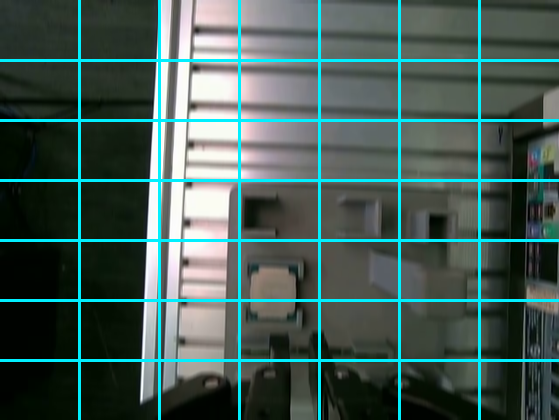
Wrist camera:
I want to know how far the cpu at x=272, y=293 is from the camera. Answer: 327 millimeters
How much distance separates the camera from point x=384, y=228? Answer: 345 millimeters
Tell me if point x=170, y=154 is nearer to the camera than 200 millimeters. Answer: no
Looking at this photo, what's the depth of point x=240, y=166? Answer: 355 millimeters
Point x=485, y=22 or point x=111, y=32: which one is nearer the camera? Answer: point x=485, y=22
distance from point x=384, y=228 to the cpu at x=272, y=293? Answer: 128 millimeters
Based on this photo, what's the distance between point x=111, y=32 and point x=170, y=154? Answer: 1173 millimeters
